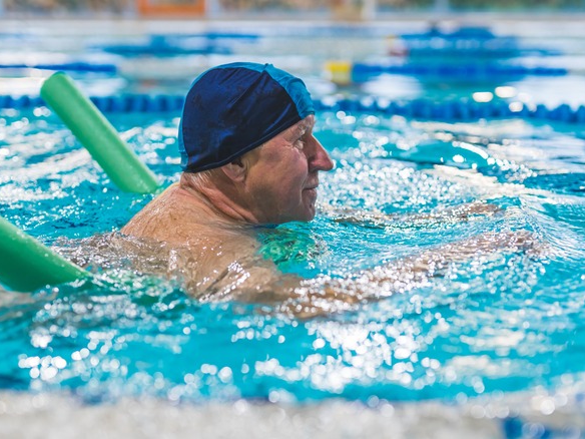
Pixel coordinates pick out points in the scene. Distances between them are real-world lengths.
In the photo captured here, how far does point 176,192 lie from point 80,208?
3.20ft

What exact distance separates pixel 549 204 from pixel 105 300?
6.45 feet

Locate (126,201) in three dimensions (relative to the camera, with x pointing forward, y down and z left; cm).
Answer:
(360, -7, 68)

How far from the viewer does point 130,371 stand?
193 cm

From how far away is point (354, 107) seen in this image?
6.37m

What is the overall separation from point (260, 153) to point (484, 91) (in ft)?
18.0

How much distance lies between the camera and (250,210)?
2824 mm

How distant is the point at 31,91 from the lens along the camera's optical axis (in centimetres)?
750

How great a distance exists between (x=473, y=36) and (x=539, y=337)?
10493mm

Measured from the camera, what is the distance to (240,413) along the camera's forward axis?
5.53 feet

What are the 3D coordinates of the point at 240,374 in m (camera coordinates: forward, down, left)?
(1.93, 0.34, 0.11)

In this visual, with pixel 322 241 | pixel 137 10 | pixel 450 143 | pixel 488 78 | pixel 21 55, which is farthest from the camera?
pixel 137 10

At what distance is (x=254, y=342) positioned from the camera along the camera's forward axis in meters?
2.09

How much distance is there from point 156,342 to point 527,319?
0.92 m

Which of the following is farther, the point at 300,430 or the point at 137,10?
the point at 137,10

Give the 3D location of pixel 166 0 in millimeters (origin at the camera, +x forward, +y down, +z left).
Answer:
(17818, -4457, 2559)

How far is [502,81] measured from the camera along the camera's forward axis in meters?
8.42

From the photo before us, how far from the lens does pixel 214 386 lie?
1.86 m

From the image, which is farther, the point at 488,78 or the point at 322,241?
the point at 488,78

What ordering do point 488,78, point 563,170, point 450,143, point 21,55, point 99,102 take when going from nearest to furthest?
point 563,170
point 450,143
point 99,102
point 488,78
point 21,55

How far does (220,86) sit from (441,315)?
99cm

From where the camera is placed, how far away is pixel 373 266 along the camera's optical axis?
2.65 meters

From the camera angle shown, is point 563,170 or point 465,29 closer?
point 563,170
